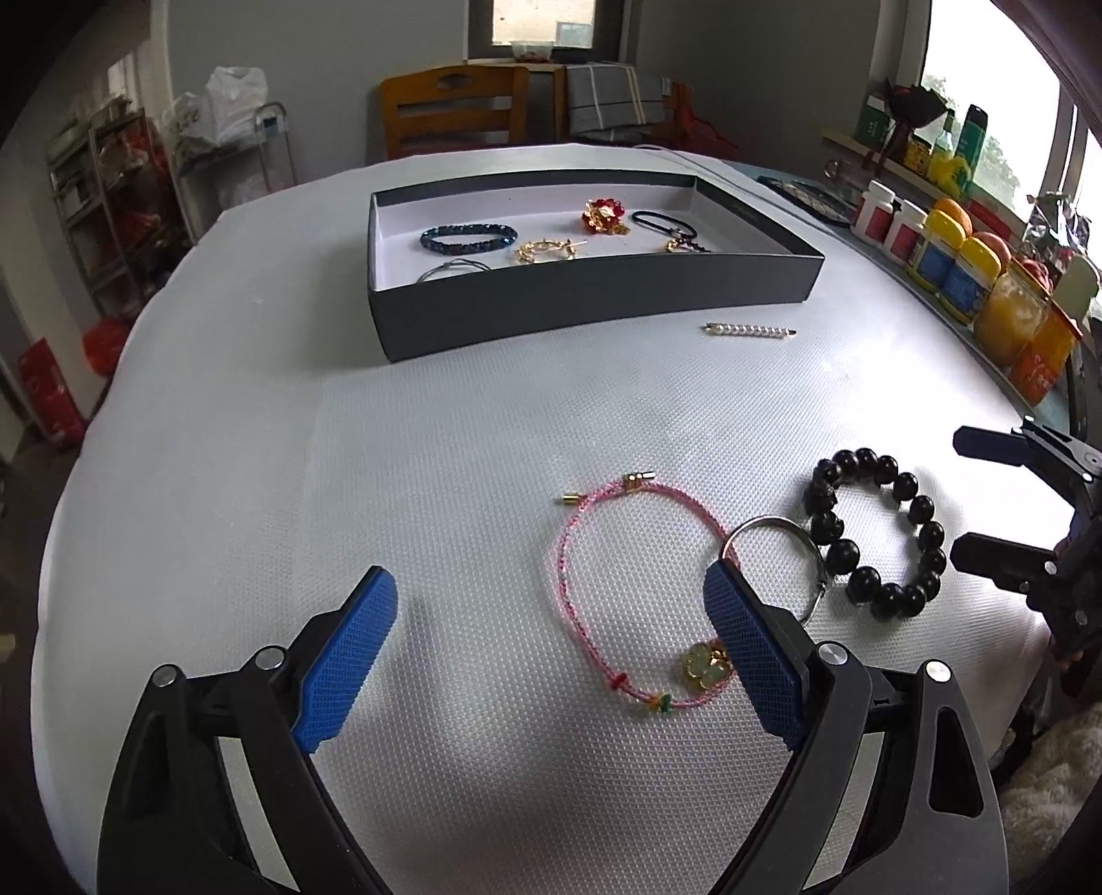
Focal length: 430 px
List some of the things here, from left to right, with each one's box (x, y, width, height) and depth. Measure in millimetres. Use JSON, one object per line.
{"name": "dark gray box", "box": [368, 169, 456, 192], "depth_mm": 178}
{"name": "blue braided bracelet", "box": [420, 224, 98, 31], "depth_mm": 277}
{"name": "gold bracelet", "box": [516, 240, 69, 24], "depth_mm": 249}
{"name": "red gold brooch", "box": [581, 198, 49, 37], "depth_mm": 282}
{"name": "black bead bracelet", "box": [803, 448, 143, 173], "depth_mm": 116}

